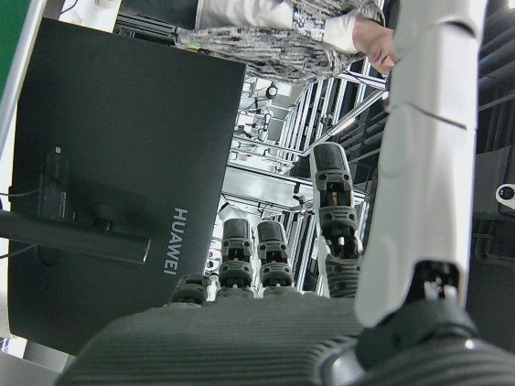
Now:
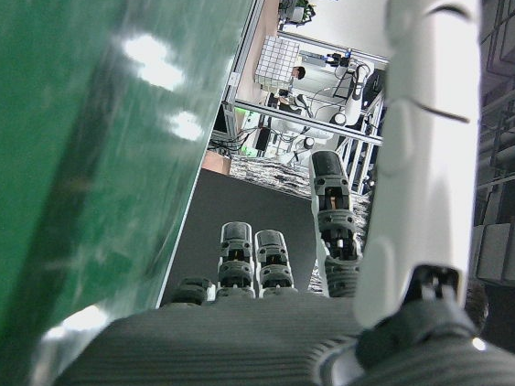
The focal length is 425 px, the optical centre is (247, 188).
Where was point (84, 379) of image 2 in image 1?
on the gripper
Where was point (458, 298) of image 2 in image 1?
on the gripper
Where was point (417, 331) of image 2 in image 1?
on the gripper
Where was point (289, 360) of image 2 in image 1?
on the gripper
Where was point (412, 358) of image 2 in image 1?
on the gripper
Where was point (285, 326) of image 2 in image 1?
on the gripper
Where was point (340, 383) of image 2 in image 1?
on the gripper
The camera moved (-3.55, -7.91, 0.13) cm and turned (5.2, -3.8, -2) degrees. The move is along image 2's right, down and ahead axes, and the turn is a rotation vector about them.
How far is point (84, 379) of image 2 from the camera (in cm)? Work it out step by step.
Match in image 1: it moves with the camera, so can't triangulate
Depth by eye ≈ 7.4 cm
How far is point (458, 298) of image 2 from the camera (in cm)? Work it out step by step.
Match in image 1: it moves with the camera, so can't triangulate
Depth by eye ≈ 6.9 cm
